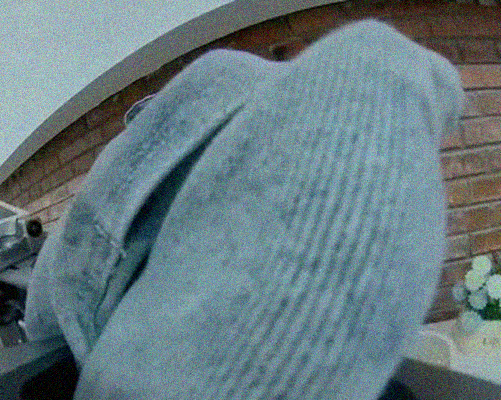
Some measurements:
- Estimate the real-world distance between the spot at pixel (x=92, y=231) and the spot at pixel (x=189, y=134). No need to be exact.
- 6 cm or so.
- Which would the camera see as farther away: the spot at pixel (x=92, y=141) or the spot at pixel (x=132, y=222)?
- The spot at pixel (x=92, y=141) lies farther out.
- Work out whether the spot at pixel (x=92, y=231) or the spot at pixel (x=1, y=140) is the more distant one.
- The spot at pixel (x=1, y=140), it's more distant.
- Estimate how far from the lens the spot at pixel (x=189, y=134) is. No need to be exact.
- 9 cm.
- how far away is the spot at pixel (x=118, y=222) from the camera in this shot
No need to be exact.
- Around 8 cm.
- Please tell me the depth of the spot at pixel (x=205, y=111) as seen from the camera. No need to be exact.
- It's 9 cm away.
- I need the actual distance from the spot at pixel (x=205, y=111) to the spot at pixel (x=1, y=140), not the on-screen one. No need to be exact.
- About 89 cm apart.
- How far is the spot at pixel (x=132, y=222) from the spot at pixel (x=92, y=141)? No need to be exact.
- It comes to 65 cm.
